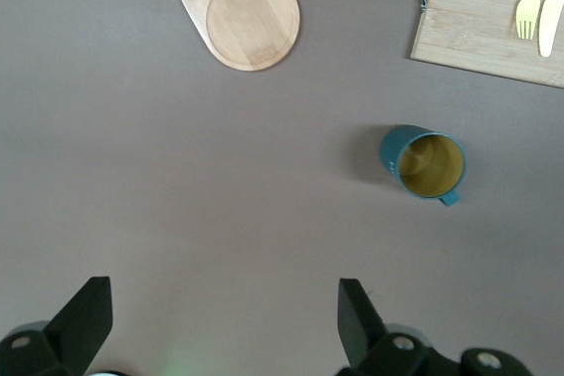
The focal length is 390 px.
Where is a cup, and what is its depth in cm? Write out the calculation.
Position in the image: (426, 159)
Endpoints: (380, 151), (463, 174)
Size in pixels = sqrt((463 - 380)^2 + (174 - 151)^2) = 86 px
Actual size: about 10.6 cm
Distance = focal length * actual size / size in pixels = 390 * 10.6 / 86 = 48.1 cm
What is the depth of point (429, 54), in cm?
51.0
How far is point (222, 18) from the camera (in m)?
0.533
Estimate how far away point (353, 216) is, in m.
0.579
